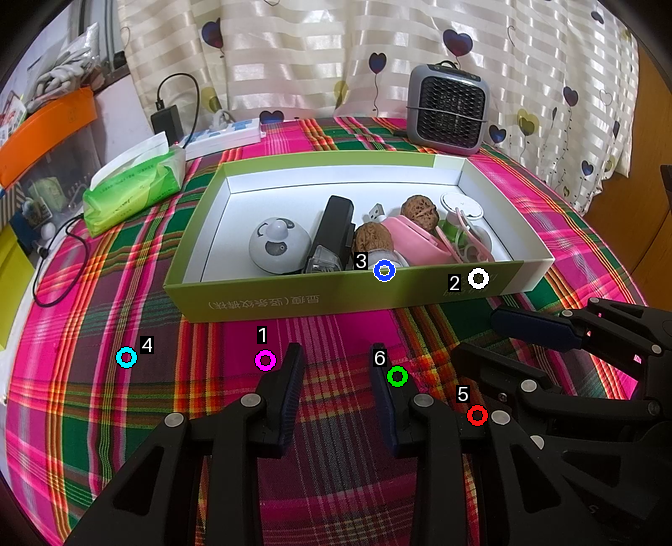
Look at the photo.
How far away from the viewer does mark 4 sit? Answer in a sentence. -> In this image, the depth of mark 4 is roughly 0.120m.
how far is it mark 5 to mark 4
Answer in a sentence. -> The distance from mark 5 to mark 4 is 0.206m.
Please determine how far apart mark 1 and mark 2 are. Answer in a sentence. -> Taking depth into account, mark 1 and mark 2 are 0.125m apart.
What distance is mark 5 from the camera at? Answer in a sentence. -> The photo places mark 5 at a depth of 0.105m.
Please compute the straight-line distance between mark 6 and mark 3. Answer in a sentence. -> From mark 6 to mark 3 it is 0.049m.
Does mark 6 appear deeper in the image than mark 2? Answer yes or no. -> No.
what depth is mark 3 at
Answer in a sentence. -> Measured from the camera, mark 3 is 0.118m away.
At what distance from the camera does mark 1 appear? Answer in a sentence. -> Mark 1 is at a depth of 0.126m.
